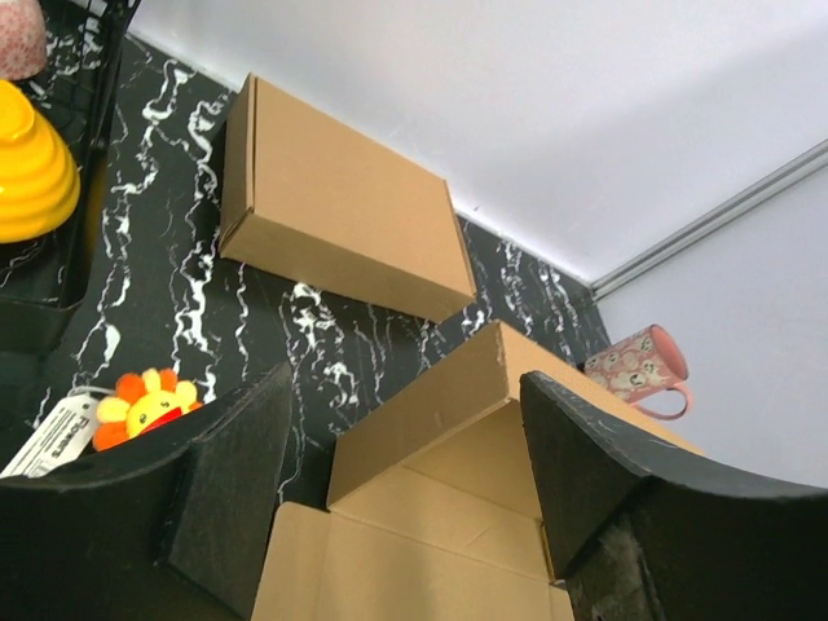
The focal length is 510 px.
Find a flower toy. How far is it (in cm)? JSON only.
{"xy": [150, 400], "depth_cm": 30.7}
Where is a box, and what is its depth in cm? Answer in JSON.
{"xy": [326, 210], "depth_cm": 45.2}
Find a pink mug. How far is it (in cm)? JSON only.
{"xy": [644, 365], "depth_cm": 68.5}
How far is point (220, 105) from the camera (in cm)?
52.3
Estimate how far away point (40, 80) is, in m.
0.40
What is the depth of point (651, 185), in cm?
80.5
